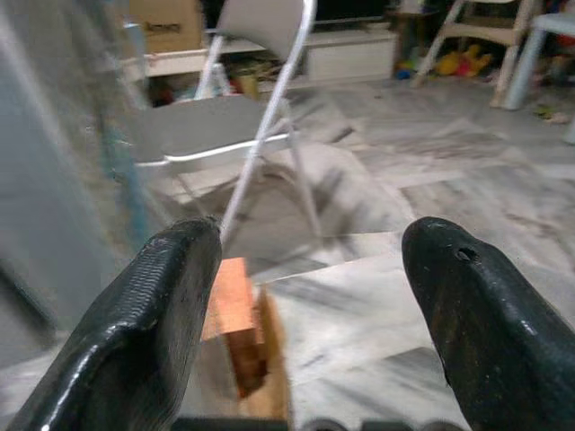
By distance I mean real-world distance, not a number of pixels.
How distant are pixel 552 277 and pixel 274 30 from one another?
1022 millimetres

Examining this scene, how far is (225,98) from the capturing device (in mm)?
1148

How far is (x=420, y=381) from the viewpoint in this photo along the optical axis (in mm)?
844

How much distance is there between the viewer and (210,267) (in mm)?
95

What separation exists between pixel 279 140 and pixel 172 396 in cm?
91.1

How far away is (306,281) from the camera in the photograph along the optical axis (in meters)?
1.070

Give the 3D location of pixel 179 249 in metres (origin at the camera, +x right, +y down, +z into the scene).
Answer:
(-0.022, 0.007, 0.074)

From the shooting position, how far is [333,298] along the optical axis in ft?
3.346

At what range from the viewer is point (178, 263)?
71 millimetres

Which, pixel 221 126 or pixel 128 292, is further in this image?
pixel 221 126

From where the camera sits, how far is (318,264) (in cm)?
112.3

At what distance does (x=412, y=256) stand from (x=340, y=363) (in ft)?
2.830

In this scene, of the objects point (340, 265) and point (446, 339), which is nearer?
point (446, 339)

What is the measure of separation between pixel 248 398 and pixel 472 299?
2.753 ft

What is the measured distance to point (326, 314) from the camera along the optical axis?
0.980 m

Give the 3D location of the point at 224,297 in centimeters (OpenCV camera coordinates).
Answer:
(-14.2, 18.0, 79.5)

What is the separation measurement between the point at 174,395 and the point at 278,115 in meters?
0.864

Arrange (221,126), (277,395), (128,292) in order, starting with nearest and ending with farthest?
(128,292), (277,395), (221,126)

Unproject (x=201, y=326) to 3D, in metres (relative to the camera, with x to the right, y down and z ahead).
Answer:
(-0.021, 0.027, 0.088)

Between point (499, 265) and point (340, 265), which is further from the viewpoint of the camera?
point (340, 265)

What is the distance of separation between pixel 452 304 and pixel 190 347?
2.21 inches

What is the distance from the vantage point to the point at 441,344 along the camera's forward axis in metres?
0.084

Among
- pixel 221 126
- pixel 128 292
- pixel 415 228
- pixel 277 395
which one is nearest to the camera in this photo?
pixel 128 292
